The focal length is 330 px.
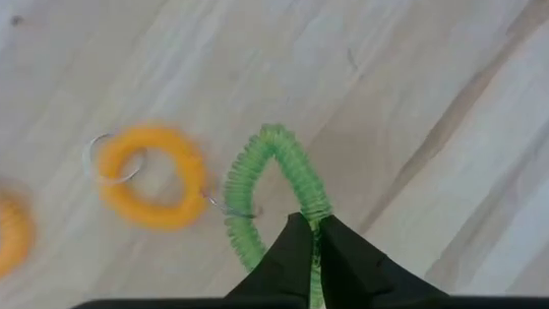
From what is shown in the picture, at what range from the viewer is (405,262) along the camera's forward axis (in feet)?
0.554

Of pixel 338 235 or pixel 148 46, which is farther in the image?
pixel 148 46

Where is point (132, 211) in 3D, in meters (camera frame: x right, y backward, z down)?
(-0.066, -0.154, 0.027)

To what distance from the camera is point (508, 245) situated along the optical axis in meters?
0.171

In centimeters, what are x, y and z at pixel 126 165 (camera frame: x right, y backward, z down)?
(-6.9, -15.3, 0.5)

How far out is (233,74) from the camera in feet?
0.506

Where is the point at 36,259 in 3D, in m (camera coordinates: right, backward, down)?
(-0.113, -0.154, 0.050)

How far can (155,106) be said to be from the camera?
153 mm

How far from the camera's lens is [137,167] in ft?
0.506

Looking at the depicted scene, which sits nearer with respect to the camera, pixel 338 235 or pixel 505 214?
pixel 338 235

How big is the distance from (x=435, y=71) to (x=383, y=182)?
6.0 centimetres

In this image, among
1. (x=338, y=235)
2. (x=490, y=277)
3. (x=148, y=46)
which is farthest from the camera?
(x=490, y=277)

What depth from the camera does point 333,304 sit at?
8.0 cm

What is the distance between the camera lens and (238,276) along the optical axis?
162 mm

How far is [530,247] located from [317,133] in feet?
0.436

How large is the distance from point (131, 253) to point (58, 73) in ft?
0.290

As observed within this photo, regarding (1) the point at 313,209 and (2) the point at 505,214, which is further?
(2) the point at 505,214

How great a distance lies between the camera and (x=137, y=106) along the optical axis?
0.152m

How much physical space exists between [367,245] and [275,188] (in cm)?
8.4

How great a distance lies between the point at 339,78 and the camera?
6.23 inches

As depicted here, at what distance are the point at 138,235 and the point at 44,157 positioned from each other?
5.5cm

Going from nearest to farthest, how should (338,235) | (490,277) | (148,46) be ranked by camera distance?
(338,235) < (148,46) < (490,277)

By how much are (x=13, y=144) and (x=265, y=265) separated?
143 millimetres
